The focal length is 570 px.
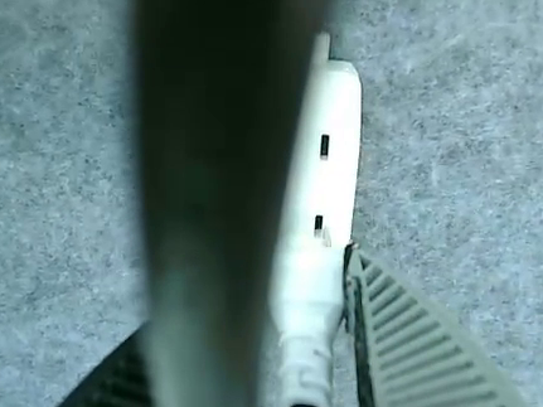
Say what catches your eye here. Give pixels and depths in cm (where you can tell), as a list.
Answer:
- socket strip [329, 175]: 13.8 cm
- broad dark band [218, 202]

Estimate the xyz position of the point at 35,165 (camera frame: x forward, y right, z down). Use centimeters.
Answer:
(16.9, -6.8, -1.1)

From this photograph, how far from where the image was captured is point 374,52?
0.147m

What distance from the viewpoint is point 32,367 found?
7.94 inches

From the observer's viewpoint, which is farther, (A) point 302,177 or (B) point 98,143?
(B) point 98,143

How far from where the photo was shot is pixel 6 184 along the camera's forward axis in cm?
17.2

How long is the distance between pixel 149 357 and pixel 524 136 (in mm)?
115

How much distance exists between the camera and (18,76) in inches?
6.22

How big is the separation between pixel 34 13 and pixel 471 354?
133mm

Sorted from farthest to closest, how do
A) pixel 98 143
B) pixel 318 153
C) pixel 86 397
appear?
pixel 98 143 > pixel 318 153 > pixel 86 397

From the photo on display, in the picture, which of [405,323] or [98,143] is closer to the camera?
[405,323]

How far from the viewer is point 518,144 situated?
0.155 meters

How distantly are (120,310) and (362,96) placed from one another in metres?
0.104

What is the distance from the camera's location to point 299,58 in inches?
5.50

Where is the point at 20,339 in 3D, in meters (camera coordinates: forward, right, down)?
(0.197, -0.083, 0.045)

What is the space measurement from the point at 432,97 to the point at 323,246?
5.3cm

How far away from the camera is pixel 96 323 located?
192 millimetres

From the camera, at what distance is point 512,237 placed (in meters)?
0.167
